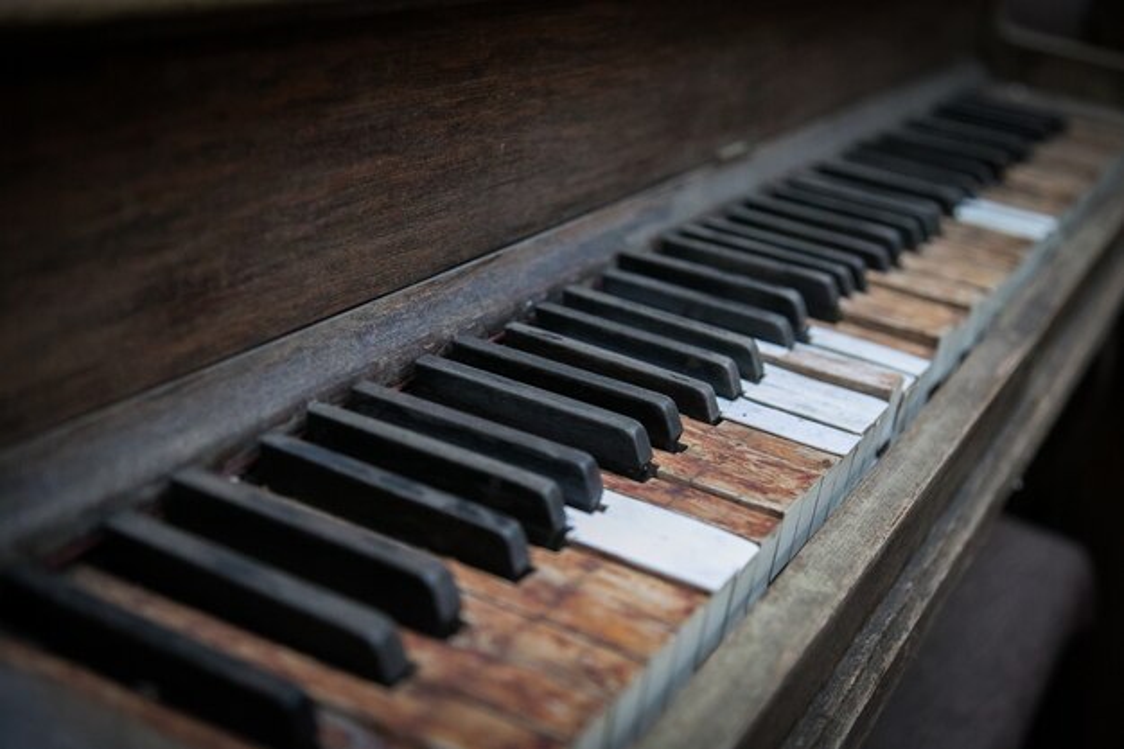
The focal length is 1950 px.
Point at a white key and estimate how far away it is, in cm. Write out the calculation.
Position in the image: (661, 541)
Opposite edges: (566, 514), (746, 564)
Size in pixels = sqrt((746 - 566)^2 + (564 - 514)^2) = 187 px
Physical size ≈ 4.9 cm
Distance = focal length * physical size / size in pixels = 1950 * 4.9 / 187 = 51.1 cm
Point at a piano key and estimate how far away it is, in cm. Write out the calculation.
Position in the image: (250, 597)
Opposite edges: (103, 532), (408, 665)
Size in pixels = sqrt((408 - 103)^2 + (665 - 532)^2) = 333 px
Physical size ≈ 7.8 cm
Distance = focal length * physical size / size in pixels = 1950 * 7.8 / 333 = 45.7 cm
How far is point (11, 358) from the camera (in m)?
0.46
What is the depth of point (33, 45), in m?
0.44
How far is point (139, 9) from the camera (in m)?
0.46
